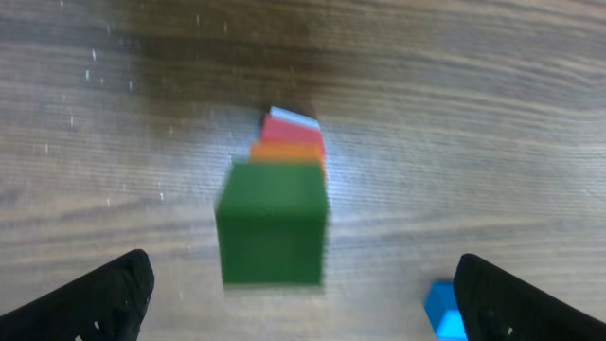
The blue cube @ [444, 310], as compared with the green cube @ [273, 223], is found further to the right in the image.
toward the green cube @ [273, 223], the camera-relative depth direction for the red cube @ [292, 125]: closer
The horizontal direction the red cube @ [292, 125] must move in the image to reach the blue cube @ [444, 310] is right.
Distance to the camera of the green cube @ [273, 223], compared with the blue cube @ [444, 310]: closer.
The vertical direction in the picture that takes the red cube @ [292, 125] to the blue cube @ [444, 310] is down.
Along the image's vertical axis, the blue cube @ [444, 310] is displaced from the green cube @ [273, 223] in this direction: down.
